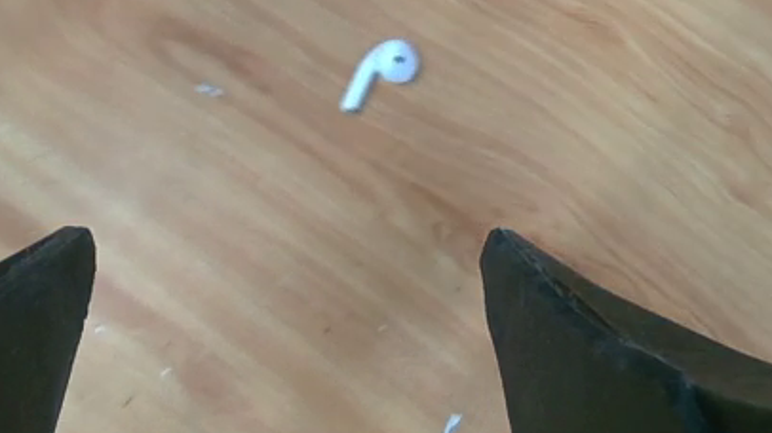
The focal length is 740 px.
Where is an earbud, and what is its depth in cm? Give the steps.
Location: (392, 61)
Edges: (349, 88), (415, 51)
Size in the image = √((415 − 349)² + (88 − 51)²) = 76 px
Actual size ≈ 2.8 cm
Distance from the camera = focal length × actual size / size in the image = 740 × 2.8 / 76 = 27.3 cm
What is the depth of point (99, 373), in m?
0.274
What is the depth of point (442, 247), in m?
0.270
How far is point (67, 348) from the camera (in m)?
0.137
